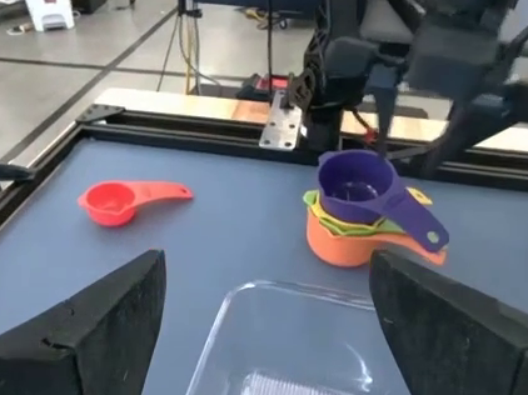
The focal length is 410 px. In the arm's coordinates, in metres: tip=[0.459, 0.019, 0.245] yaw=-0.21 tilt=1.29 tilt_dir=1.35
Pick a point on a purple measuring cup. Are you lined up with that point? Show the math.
Purple measuring cup: pixel (352, 171)
Where the gripper would land if lowered vertically: below the picture
Gap right in the picture ≈ 0.117 m
Gap up in the picture ≈ 0.278 m
Picture right, in the arm's axes = (cos(yaw), sin(yaw)) = (cos(-0.21), sin(-0.21)) = (0.978, -0.208)
Picture up, in the arm's axes = (-sin(yaw), cos(yaw)) = (0.208, 0.978)
Move = gap right · picture right + gap up · picture up = 0.117 · (0.978, -0.208) + 0.278 · (0.208, 0.978) = (0.172, 0.248) m
Target = tip + move = (0.459, 0.019) + (0.172, 0.248) = (0.631, 0.267) m
Length of the move = √(0.172² + 0.248²) = 0.302 m
Lined up (within 0.02 m)? 0.302 ≥ 0.02, so no
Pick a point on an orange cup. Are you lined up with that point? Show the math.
Orange cup: pixel (344, 250)
Where the gripper would land if lowered vertically: below the picture
Gap right in the picture ≈ 0.105 m
Gap up in the picture ≈ 0.221 m
Picture right, in the arm's axes = (cos(yaw), sin(yaw)) = (cos(-0.21), sin(-0.21)) = (0.978, -0.208)
Picture up, in the arm's axes = (-sin(yaw), cos(yaw)) = (0.208, 0.978)
Move = gap right · picture right + gap up · picture up = 0.105 · (0.978, -0.208) + 0.221 · (0.208, 0.978) = (0.149, 0.194) m
Target = tip + move = (0.459, 0.019) + (0.149, 0.194) = (0.608, 0.213) m
Length of the move = √(0.149² + 0.194²) = 0.245 m
Lined up (within 0.02 m)? 0.245 ≥ 0.02, so no
